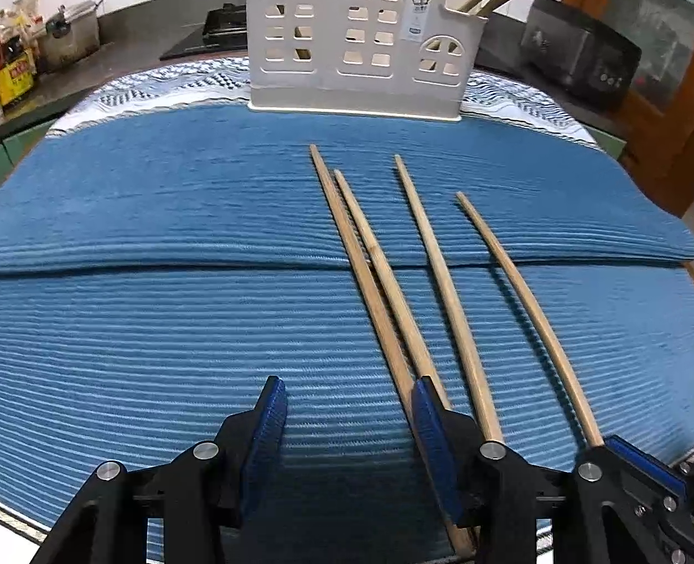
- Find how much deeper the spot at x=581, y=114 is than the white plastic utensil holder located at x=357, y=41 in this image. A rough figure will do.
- around 358 millimeters
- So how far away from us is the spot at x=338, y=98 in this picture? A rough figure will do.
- around 255 millimeters
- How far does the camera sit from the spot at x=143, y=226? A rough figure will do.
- around 165 millimeters
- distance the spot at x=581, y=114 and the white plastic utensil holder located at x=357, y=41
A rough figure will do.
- around 666 millimeters
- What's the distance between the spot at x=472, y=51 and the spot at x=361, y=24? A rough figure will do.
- around 96 millimeters
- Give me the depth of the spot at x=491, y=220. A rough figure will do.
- around 191 millimeters
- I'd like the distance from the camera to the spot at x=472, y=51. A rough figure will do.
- around 223 millimeters
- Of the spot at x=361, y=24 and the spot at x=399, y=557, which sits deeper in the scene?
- the spot at x=361, y=24
